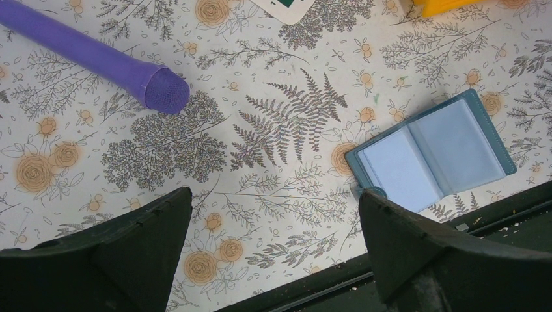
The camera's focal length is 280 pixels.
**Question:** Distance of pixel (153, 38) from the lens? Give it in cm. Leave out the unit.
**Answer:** 32.3

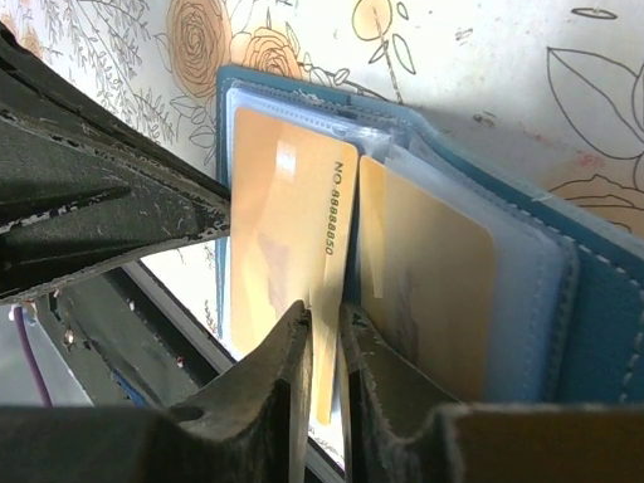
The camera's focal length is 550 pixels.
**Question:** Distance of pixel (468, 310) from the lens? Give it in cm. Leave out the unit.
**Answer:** 10.4

